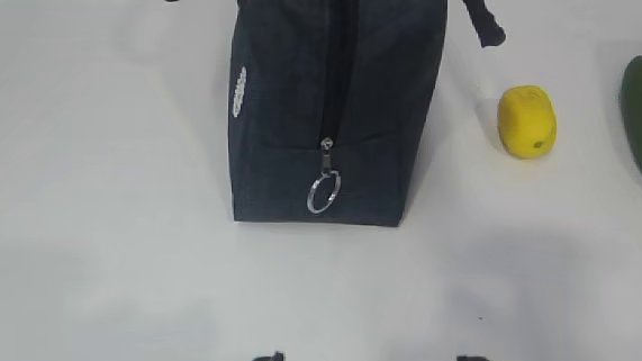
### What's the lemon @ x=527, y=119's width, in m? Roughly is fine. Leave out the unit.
0.05

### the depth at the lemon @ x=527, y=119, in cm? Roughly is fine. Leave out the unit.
47

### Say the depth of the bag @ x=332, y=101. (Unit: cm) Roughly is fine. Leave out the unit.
32

